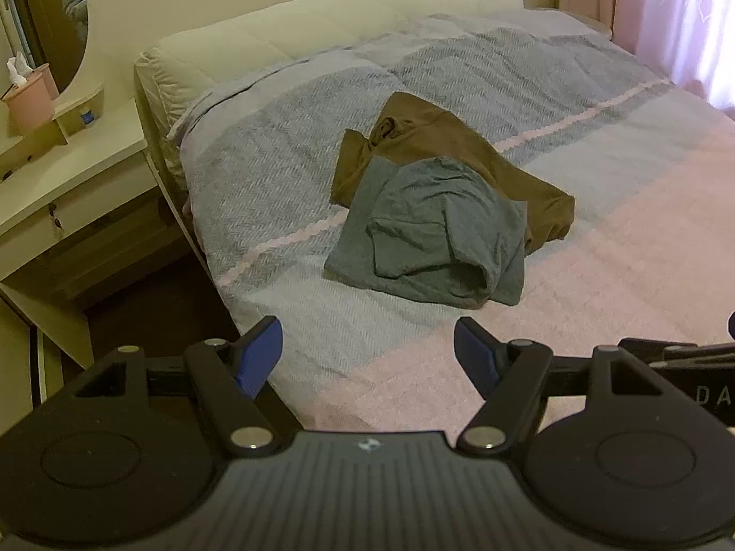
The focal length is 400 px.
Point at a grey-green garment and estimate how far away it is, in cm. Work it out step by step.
Location: (427, 232)
Edge pixels: (350, 209), (524, 251)
Apparent span = sqrt((524 - 350)**2 + (251 - 209)**2) = 179 px
Physical span ~ 28.4 cm
Depth = focal length * physical span / apparent span = 400 * 28.4 / 179 = 63.5 cm
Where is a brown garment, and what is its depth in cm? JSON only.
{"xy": [412, 129], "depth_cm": 74.2}
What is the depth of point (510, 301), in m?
0.53
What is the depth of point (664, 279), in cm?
54.0
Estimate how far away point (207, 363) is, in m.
0.09
